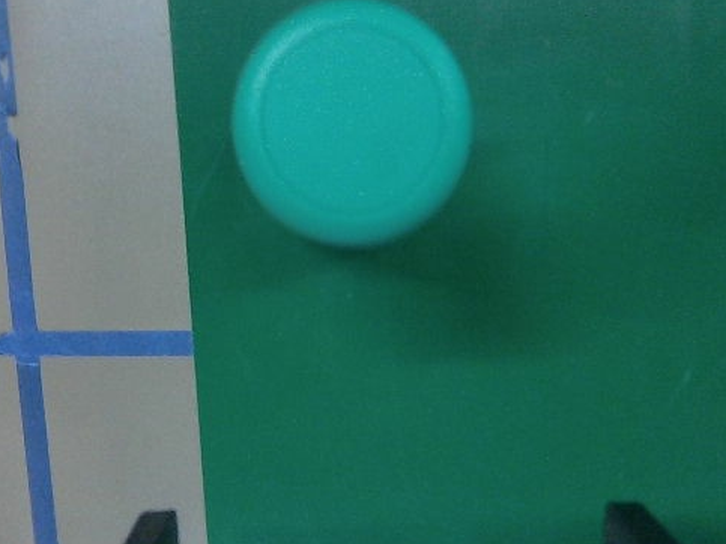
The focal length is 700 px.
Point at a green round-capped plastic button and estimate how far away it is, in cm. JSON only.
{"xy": [350, 120], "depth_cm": 14.7}
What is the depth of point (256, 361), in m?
0.190
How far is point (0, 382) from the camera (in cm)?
27.9
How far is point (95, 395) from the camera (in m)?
0.274
